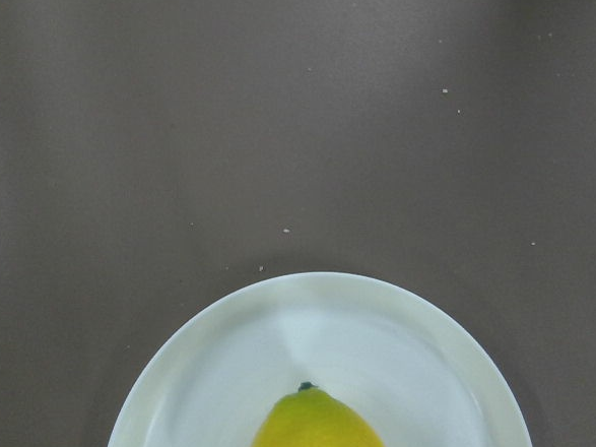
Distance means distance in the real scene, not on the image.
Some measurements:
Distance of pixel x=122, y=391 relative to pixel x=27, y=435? 4.4 cm.
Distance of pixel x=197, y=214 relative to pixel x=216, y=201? 1.1 cm.
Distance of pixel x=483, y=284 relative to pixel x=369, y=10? 15.6 cm.
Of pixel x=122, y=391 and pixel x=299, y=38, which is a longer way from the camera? Pixel x=299, y=38.
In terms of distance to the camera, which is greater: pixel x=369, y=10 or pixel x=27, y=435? Pixel x=369, y=10.
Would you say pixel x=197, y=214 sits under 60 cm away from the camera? Yes.
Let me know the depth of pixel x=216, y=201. 23.1 cm.
